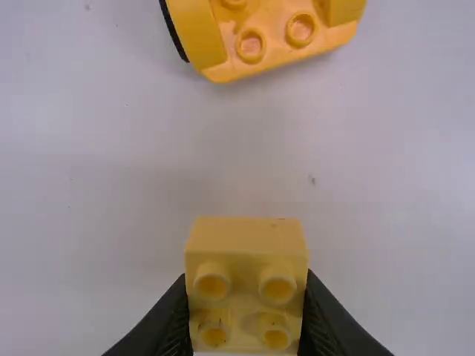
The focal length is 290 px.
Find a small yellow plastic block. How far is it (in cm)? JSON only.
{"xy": [246, 263], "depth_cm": 7.7}
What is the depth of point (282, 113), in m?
0.12
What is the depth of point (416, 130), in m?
0.12
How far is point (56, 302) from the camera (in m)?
0.14
